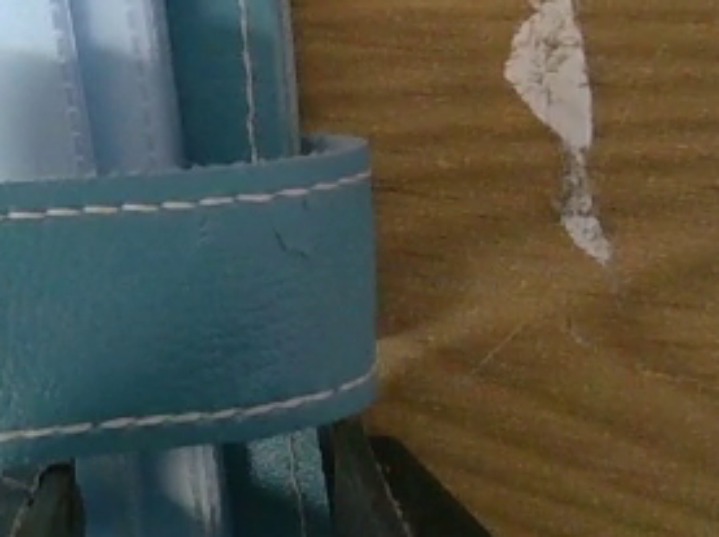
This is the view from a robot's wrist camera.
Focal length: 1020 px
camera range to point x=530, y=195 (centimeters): 9.0
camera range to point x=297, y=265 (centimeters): 7.7
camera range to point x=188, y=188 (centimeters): 7.3
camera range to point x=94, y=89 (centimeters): 8.4
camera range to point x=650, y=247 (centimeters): 8.9
